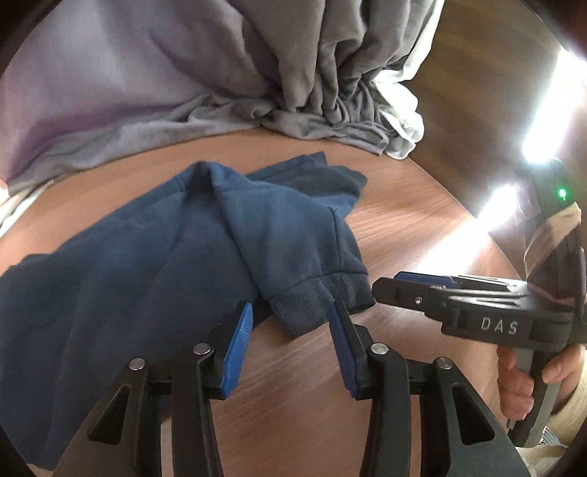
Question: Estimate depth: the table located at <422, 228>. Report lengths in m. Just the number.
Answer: 0.269

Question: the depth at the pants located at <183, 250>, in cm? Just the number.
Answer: 14.5

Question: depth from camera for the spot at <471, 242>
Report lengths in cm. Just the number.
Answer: 28.7

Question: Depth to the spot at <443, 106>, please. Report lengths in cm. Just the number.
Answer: 30.4

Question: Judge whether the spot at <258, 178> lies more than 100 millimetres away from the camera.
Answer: yes

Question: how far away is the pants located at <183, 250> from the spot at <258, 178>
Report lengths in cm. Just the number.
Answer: 12.1

